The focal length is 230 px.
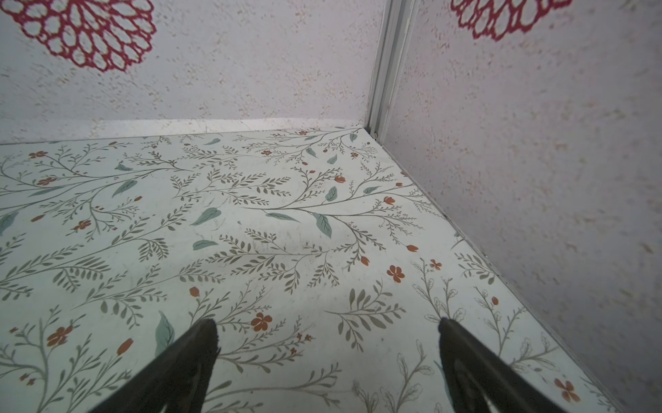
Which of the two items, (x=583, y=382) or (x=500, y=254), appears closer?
(x=583, y=382)

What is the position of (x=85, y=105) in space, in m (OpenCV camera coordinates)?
(-0.388, -0.143, 0.368)

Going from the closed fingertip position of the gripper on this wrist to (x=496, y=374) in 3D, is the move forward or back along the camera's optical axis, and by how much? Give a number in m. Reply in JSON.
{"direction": "back", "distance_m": 0.029}

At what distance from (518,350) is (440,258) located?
8.7 cm

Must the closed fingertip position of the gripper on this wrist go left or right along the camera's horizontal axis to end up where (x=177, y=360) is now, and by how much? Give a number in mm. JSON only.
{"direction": "left", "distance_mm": 45}

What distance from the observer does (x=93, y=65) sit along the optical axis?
13.52 inches

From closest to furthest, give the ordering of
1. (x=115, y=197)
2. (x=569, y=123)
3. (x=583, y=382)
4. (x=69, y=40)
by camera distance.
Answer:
(x=583, y=382) < (x=569, y=123) < (x=115, y=197) < (x=69, y=40)

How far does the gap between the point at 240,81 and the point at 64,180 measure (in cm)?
27.5

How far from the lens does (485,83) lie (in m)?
0.288

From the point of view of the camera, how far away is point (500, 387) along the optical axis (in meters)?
0.062

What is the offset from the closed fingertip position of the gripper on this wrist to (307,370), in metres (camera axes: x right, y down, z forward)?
(-0.014, 0.060, 0.066)

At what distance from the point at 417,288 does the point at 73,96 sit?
548mm

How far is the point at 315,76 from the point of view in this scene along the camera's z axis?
44.4 cm

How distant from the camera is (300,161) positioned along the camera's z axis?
0.357m

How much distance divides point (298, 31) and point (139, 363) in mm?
449

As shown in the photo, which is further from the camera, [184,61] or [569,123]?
[184,61]

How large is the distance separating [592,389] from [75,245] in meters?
0.439

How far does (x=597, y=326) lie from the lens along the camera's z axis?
21.1 centimetres

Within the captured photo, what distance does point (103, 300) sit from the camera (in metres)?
0.183

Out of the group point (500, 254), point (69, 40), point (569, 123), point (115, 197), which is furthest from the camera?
point (69, 40)

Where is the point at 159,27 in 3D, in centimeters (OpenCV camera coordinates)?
(-24.9, -24.1, 34.0)

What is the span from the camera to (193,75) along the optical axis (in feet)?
1.268

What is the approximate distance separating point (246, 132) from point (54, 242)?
271mm

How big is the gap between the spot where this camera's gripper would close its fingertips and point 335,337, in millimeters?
96

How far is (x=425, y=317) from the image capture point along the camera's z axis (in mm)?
194

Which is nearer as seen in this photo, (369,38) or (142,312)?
(142,312)

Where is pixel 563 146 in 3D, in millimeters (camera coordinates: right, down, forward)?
(227, -50, 222)
